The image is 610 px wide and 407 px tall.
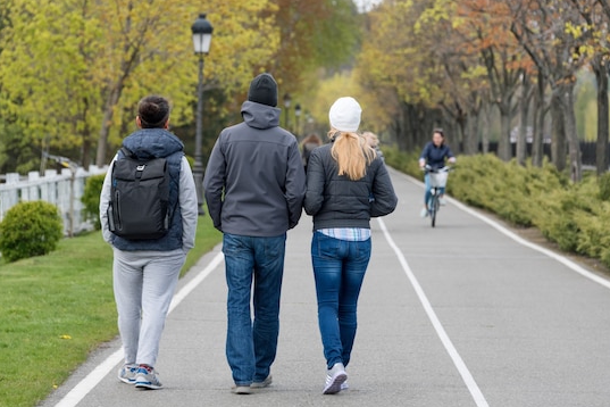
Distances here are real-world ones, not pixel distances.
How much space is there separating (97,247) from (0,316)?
868 centimetres

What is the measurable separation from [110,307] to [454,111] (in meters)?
55.2

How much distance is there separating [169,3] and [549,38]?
962 cm

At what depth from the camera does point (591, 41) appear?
88.2 feet

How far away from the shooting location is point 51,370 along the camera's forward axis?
8982 mm

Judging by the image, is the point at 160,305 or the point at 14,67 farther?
the point at 14,67

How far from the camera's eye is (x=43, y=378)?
866 centimetres

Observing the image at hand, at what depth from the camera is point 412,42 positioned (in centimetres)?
5417

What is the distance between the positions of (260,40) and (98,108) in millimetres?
6672

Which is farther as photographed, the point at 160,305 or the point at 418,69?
the point at 418,69

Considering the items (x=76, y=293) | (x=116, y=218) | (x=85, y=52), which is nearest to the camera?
(x=116, y=218)

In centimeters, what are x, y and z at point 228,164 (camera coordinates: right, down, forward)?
(-49, -25, 844)

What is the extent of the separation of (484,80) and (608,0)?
24.5 m

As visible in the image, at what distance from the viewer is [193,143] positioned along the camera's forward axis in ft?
196

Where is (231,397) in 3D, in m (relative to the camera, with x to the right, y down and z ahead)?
(-0.46, 1.22, 8.30)

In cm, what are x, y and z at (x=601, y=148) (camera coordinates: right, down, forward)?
(635, -118, 2820)

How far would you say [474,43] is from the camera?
131 ft

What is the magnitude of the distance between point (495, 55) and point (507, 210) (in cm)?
1900

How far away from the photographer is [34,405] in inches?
310

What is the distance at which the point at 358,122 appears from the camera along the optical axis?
864 centimetres

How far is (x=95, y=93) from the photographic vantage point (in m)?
37.4

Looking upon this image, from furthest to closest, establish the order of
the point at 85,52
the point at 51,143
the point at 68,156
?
the point at 68,156
the point at 51,143
the point at 85,52

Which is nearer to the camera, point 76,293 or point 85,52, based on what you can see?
point 76,293
